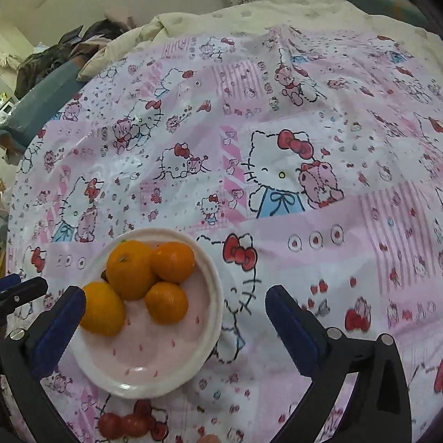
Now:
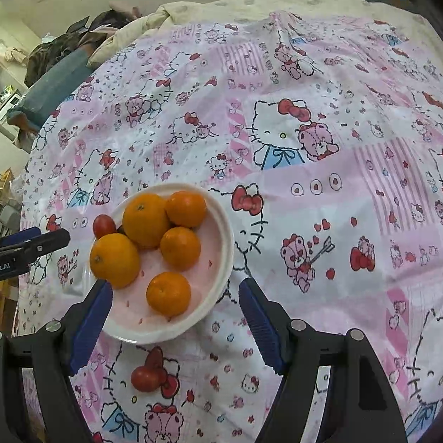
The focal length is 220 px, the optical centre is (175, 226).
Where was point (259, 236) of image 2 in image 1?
[250, 296]
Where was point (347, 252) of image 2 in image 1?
[342, 314]
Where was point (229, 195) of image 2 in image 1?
[221, 244]
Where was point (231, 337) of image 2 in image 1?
[218, 395]
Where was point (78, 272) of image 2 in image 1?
hidden
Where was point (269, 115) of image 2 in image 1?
[268, 149]
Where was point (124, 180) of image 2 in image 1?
[110, 217]
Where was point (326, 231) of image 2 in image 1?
[323, 294]
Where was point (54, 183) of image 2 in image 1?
[39, 212]
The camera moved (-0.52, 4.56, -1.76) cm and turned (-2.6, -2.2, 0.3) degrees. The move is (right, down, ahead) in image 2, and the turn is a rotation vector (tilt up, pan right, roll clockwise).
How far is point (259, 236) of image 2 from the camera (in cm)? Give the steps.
In image 1: (250, 296)
Lens distortion: too large to triangulate
Estimated depth: about 20.4 cm
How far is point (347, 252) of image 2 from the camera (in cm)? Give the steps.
In image 1: (342, 314)
Lens distortion: too large to triangulate
Estimated depth: about 15.2 cm
